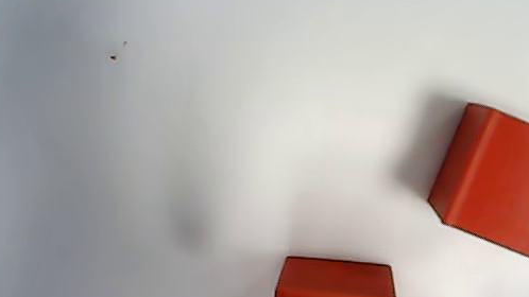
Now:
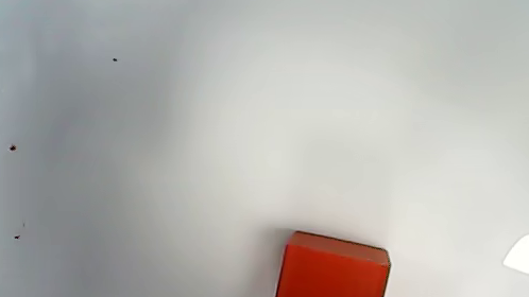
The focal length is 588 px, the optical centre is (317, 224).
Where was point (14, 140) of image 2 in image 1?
out of view
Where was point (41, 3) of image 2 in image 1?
out of view
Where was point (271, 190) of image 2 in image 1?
[453, 45]
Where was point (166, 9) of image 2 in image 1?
out of view
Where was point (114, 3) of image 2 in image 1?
out of view
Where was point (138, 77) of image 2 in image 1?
out of view
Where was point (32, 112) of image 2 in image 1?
out of view
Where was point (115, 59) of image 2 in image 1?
out of view
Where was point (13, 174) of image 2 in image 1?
out of view
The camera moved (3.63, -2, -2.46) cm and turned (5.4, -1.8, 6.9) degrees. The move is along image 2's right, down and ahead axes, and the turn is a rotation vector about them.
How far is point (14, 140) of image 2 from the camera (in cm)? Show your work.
In image 1: out of view, so can't triangulate
Depth by eye ≈ 13.6 cm
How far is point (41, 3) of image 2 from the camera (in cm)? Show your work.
In image 1: out of view, so can't triangulate
Depth by eye ≈ 13.2 cm
